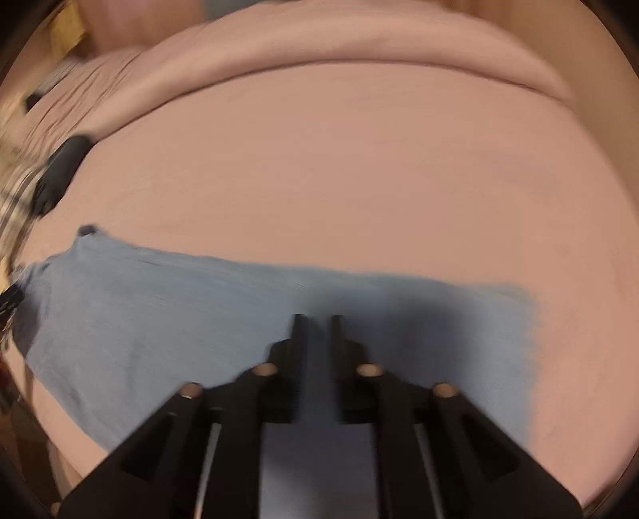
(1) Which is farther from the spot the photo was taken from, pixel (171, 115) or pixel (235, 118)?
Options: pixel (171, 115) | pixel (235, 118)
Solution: pixel (171, 115)
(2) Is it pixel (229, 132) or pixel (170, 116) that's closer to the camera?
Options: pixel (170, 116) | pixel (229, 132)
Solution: pixel (229, 132)
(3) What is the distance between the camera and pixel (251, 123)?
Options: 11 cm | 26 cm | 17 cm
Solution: 26 cm
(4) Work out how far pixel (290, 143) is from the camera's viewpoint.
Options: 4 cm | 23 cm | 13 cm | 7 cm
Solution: 23 cm
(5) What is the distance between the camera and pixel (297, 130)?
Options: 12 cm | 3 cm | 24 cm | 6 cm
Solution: 24 cm
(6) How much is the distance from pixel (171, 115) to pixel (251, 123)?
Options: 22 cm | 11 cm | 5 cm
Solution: 22 cm
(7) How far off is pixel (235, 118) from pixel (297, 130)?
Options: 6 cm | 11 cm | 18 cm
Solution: 11 cm
